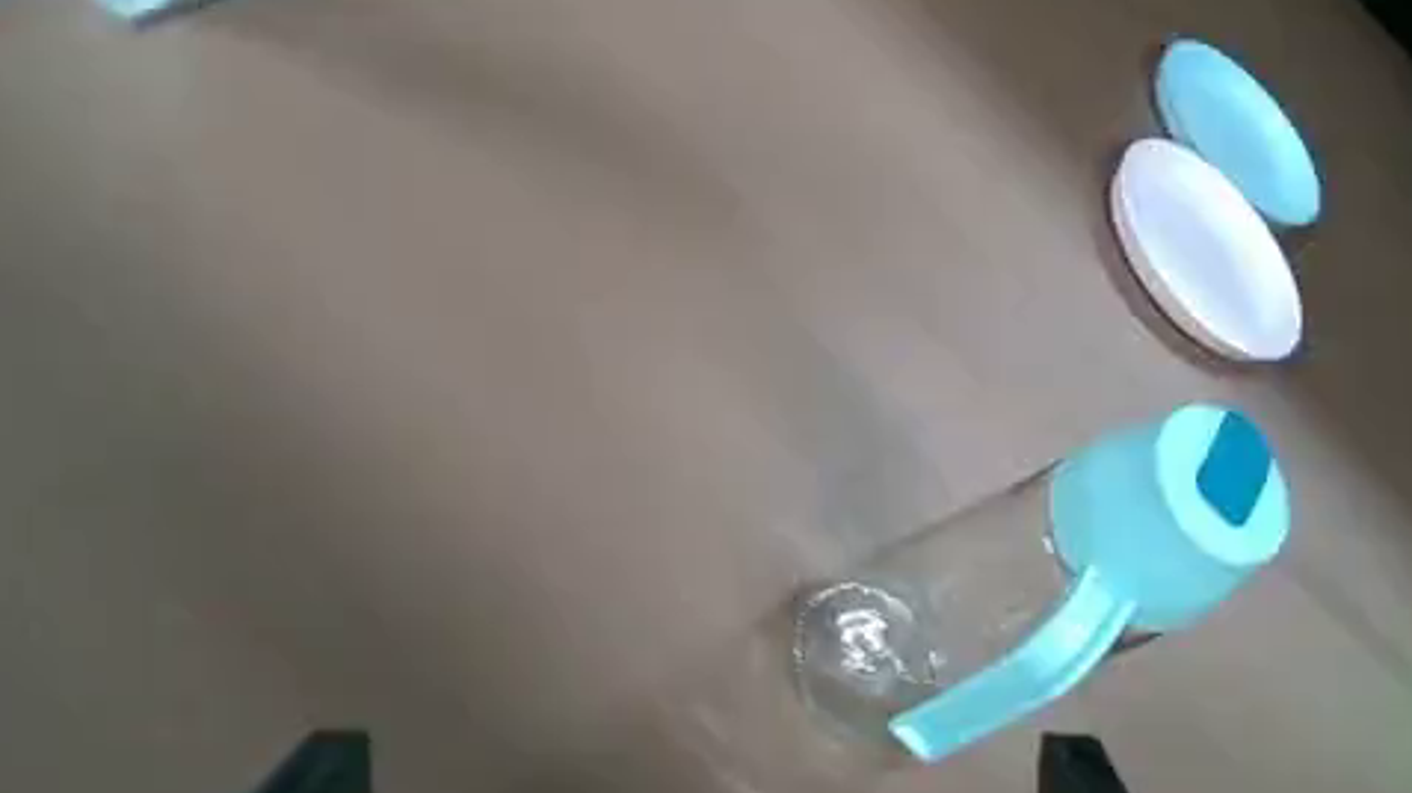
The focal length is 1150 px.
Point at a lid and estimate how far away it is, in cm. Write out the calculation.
Pixel: (1215, 105)
Edge pixels: (1160, 61), (1319, 198)
Apparent span = sqrt((1319 - 1160)^2 + (198 - 61)^2) = 210 px
Real span: about 18.4 cm
Depth = focal length * real span / apparent span = 1150 * 18.4 / 210 = 100.8 cm
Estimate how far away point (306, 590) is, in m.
0.39
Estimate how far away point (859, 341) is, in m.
0.60
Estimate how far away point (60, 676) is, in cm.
34.0
